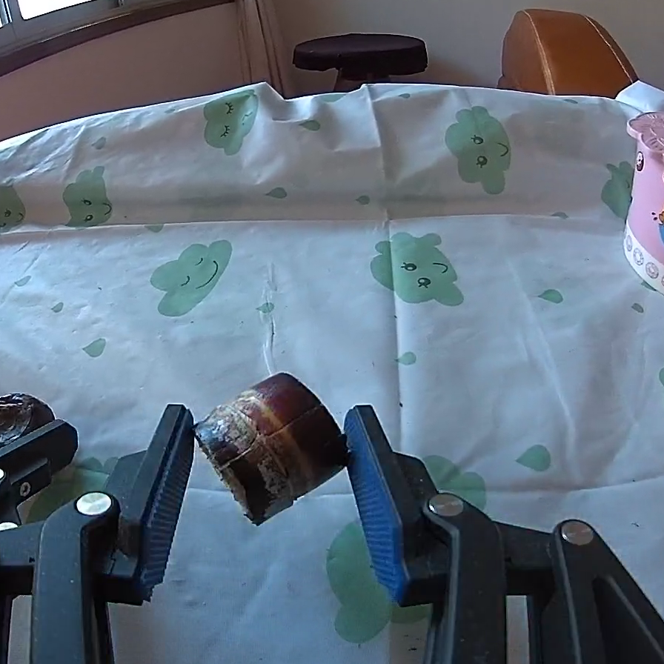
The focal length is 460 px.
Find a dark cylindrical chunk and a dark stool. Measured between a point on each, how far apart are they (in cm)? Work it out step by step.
Dark cylindrical chunk: pixel (271, 453), depth ≈ 10.5 cm
Dark stool: pixel (360, 52), depth ≈ 164.9 cm
Offset across the image ≈ 112.1 cm
Depth offset = 164.9 - 10.5 = 154.4 cm
Straight-line distance = √(offset across the image² + depth offset²) = √(112.1² + 154.4²) = 190.8 cm
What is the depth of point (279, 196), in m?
0.291
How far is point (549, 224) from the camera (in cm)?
24.5
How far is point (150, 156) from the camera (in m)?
0.321
